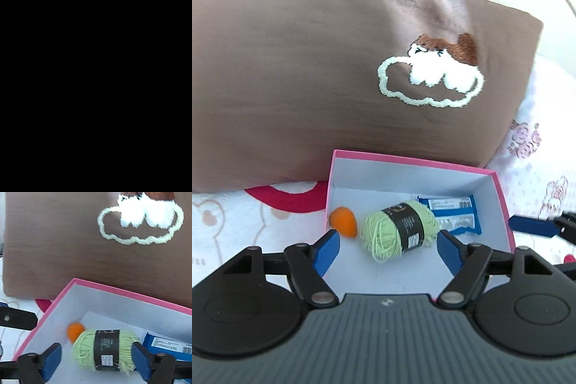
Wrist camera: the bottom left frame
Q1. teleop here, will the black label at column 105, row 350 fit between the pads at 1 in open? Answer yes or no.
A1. No

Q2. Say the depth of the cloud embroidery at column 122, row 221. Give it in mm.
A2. It's 280 mm away.

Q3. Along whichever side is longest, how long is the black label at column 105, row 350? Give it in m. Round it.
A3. Best guess, 0.07 m.

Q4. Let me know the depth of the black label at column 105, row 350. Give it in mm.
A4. 294 mm.

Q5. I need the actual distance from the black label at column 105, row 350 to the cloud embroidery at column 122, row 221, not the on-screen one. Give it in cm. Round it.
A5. 22 cm

